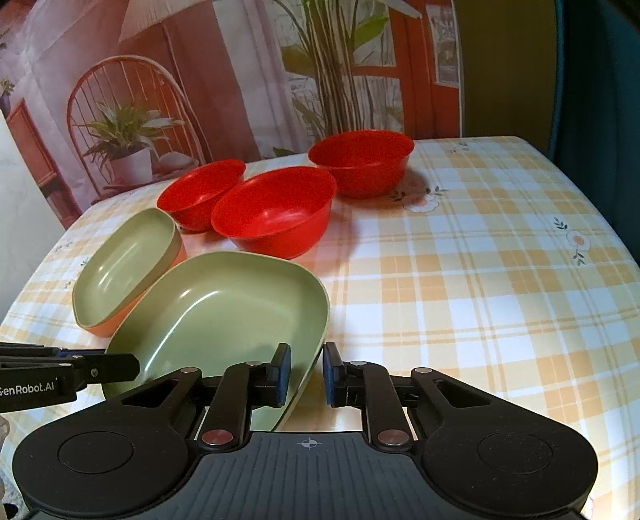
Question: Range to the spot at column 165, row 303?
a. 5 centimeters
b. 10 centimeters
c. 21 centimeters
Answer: c

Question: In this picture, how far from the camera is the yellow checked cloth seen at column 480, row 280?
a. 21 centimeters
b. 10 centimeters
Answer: a

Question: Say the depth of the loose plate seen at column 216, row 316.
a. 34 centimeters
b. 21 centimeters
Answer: b

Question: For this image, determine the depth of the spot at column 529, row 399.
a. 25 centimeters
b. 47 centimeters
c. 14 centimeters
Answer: c

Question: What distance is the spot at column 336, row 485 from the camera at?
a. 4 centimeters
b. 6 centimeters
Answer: a

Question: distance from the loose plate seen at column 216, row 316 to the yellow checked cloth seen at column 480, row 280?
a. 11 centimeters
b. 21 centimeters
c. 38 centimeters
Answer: b

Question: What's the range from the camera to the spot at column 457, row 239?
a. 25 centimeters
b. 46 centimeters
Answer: a

